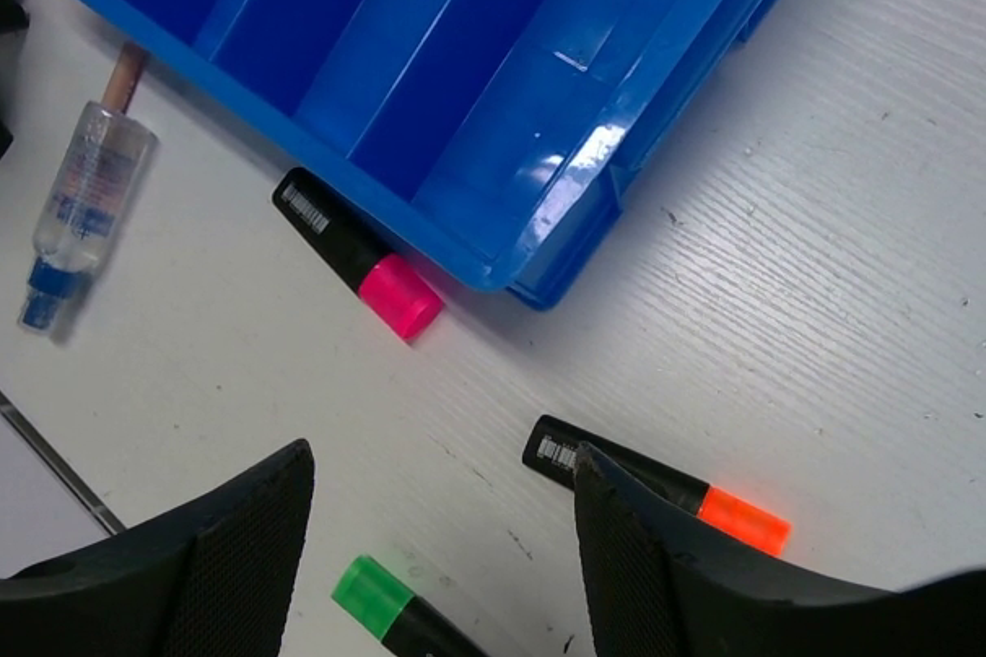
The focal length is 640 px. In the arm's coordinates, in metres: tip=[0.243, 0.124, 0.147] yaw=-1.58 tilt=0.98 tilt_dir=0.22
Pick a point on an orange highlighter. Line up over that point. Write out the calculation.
Orange highlighter: at (554, 444)
Going straight down, the gripper lands at: (551, 442)
Offset right in the image ≈ 0.002 m
Offset up in the image ≈ -0.001 m
Image right, in the arm's axes = (cos(yaw), sin(yaw)) = (cos(-1.58), sin(-1.58)) = (-0.009, -1.000)
Image up, in the arm's axes = (-sin(yaw), cos(yaw)) = (1.000, -0.009)
Move = offset right · image right + offset up · image up = 0.002 · (-0.009, -1.000) + (-0.001) · (1.000, -0.009) = (-0.001, -0.002) m
Target = tip + move = (0.243, 0.124) + (-0.001, -0.002) = (0.242, 0.122) m
Distance to move = √((-0.001)² + (-0.002)²) = 0.002 m
Lined up already (within 0.02 m)? 0.002 < 0.02, so yes
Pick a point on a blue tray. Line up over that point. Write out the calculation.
Blue tray: at (488, 119)
Going straight down, the gripper lands at: (551, 442)
Offset right in the image ≈ -0.028 m
Offset up in the image ≈ 0.145 m
Image right, in the arm's axes = (cos(yaw), sin(yaw)) = (cos(-1.58), sin(-1.58)) = (-0.009, -1.000)
Image up, in the arm's axes = (-sin(yaw), cos(yaw)) = (1.000, -0.009)
Move = offset right · image right + offset up · image up = -0.028 · (-0.009, -1.000) + 0.145 · (1.000, -0.009) = (0.145, 0.027) m
Target = tip + move = (0.243, 0.124) + (0.145, 0.027) = (0.388, 0.151) m
Distance to move = √(0.145² + 0.027²) = 0.147 m
Lined up already (within 0.02 m)? 0.147 ≥ 0.02, so no
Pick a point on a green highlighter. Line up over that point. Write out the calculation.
Green highlighter: at (379, 602)
Going straight down, the gripper lands at: (551, 442)
Offset right in the image ≈ -0.076 m
Offset up in the image ≈ -0.074 m
Image right, in the arm's axes = (cos(yaw), sin(yaw)) = (cos(-1.58), sin(-1.58)) = (-0.009, -1.000)
Image up, in the arm's axes = (-sin(yaw), cos(yaw)) = (1.000, -0.009)
Move = offset right · image right + offset up · image up = -0.076 · (-0.009, -1.000) + (-0.074) · (1.000, -0.009) = (-0.073, 0.077) m
Target = tip + move = (0.243, 0.124) + (-0.073, 0.077) = (0.170, 0.201) m
Distance to move = √((-0.073)² + 0.077²) = 0.106 m
Lined up already (within 0.02 m)? 0.106 ≥ 0.02, so no
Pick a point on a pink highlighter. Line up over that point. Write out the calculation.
Pink highlighter: at (355, 252)
Going straight down, the gripper lands at: (551, 442)
Offset right in the image ≈ -0.090 m
Offset up in the image ≈ 0.085 m
Image right, in the arm's axes = (cos(yaw), sin(yaw)) = (cos(-1.58), sin(-1.58)) = (-0.009, -1.000)
Image up, in the arm's axes = (-sin(yaw), cos(yaw)) = (1.000, -0.009)
Move = offset right · image right + offset up · image up = -0.090 · (-0.009, -1.000) + 0.085 · (1.000, -0.009) = (0.086, 0.089) m
Target = tip + move = (0.243, 0.124) + (0.086, 0.089) = (0.329, 0.213) m
Distance to move = √(0.086² + 0.089²) = 0.124 m
Lined up already (within 0.02 m)? 0.124 ≥ 0.02, so no
